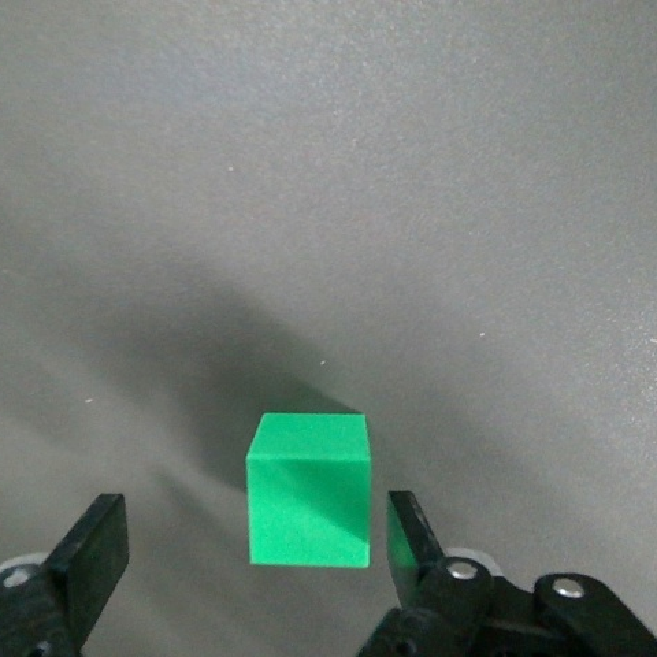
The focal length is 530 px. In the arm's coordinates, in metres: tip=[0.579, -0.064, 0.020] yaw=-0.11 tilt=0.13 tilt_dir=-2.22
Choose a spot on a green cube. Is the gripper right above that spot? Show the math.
Green cube: pixel (308, 490)
Spot straight below the gripper: (258, 534)
Gap right in the image ≈ 0.016 m
Gap up in the image ≈ 0.021 m
Image right, in the arm's axes = (cos(yaw), sin(yaw)) = (cos(-0.11), sin(-0.11)) = (0.994, -0.110)
Image up, in the arm's axes = (-sin(yaw), cos(yaw)) = (0.110, 0.994)
Move = gap right × image right + gap up × image up = 0.016 × (0.994, -0.110) + 0.021 × (0.110, 0.994) = (0.018, 0.019) m
Goal = tip + move = (0.579, -0.064) + (0.018, 0.019) = (0.597, -0.045) m
Distance to move = √(0.018² + 0.019²) = 0.026 m
Lined up (within 0.02 m)? 0.026 ≥ 0.02, so no
